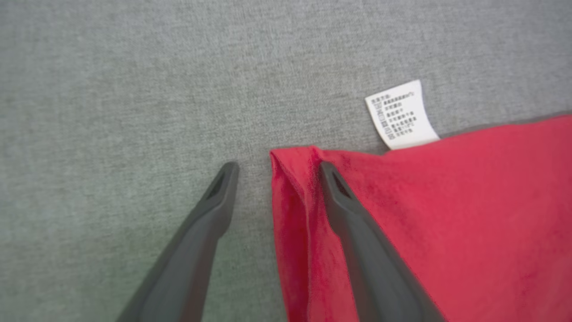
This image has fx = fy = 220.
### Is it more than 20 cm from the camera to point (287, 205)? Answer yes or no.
no

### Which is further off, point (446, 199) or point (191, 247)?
point (446, 199)

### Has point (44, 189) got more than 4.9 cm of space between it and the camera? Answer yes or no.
yes

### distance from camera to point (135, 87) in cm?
9.5

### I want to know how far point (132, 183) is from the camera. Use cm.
9.3

